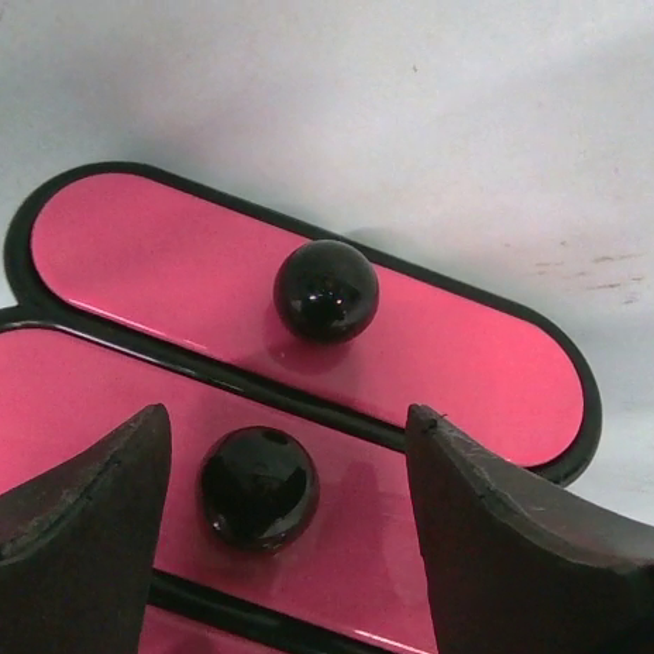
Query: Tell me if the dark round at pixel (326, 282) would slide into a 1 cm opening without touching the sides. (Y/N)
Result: N
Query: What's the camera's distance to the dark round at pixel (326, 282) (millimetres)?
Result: The dark round at pixel (326, 282) sits about 164 mm away.
